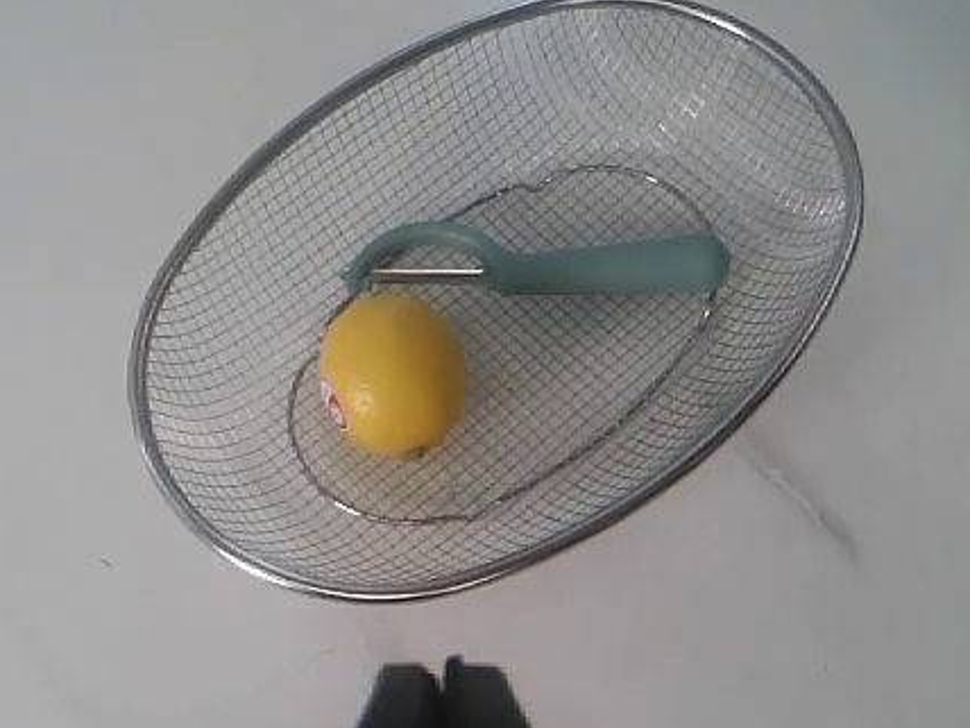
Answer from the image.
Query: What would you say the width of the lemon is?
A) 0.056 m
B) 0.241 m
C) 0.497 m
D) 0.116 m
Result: A)
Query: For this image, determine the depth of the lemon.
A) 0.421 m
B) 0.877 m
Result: A)
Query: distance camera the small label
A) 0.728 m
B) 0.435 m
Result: B)
